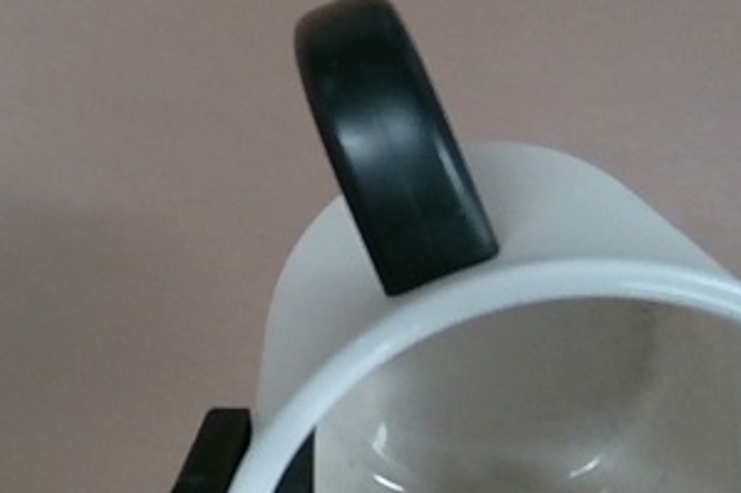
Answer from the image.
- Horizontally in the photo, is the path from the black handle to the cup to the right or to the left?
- Right
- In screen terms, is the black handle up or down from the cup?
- Up
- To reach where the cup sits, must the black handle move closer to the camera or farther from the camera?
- Farther
